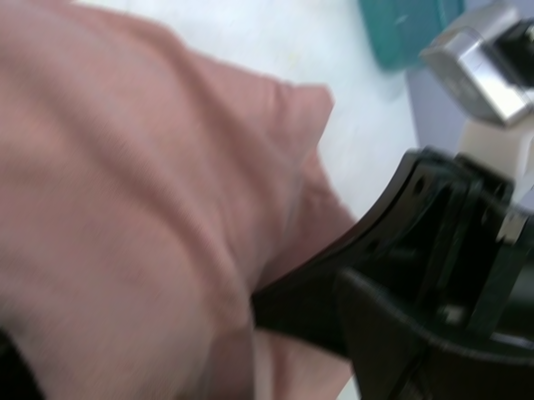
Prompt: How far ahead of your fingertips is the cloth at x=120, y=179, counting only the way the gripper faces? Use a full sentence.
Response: Counting only the direction the gripper points, the cloth at x=120, y=179 is ahead of the jaw tips by 7 millimeters.

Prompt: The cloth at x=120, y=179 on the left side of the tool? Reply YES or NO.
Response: YES.

